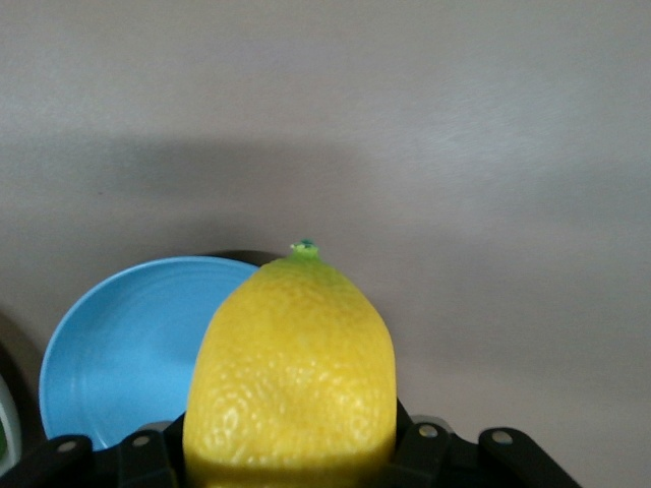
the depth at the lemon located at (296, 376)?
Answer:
Roughly 9.3 cm from the viewpoint.
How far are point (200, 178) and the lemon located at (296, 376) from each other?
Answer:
The distance is about 16.3 cm.
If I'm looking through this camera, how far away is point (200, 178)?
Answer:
Roughly 22.5 cm from the viewpoint.
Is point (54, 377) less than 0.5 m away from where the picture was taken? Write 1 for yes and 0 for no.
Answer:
1
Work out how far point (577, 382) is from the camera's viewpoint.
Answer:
Roughly 24.8 cm.
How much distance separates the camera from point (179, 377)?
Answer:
I'd estimate 24.5 cm.
